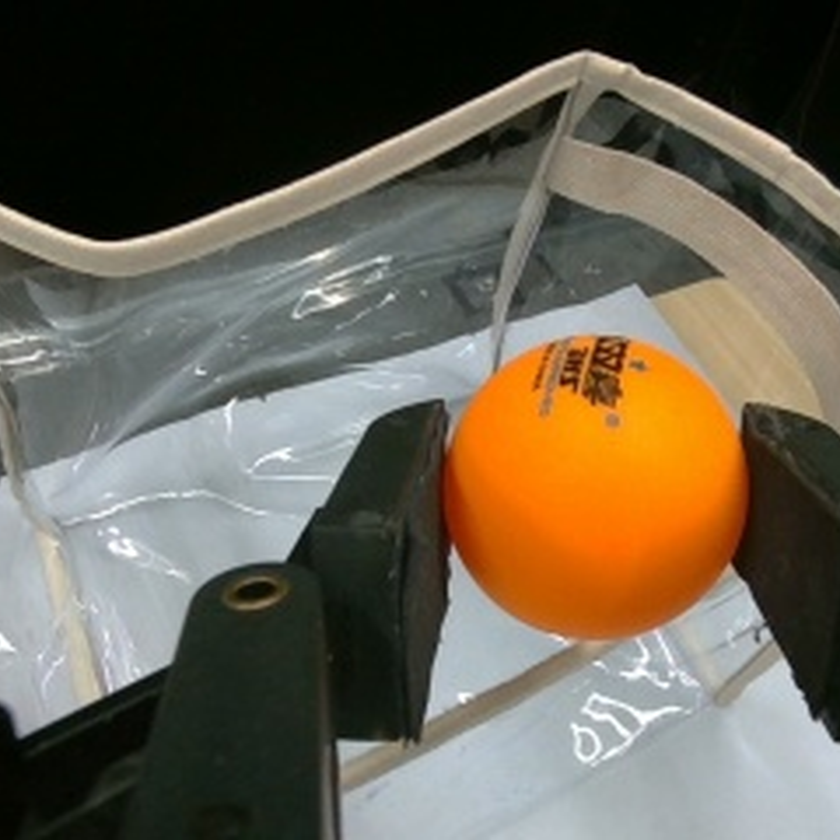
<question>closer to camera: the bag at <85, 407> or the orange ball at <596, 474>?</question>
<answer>orange ball</answer>
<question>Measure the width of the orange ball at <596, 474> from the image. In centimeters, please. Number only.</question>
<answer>3.3</answer>
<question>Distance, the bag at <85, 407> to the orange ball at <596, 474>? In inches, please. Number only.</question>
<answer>11.4</answer>
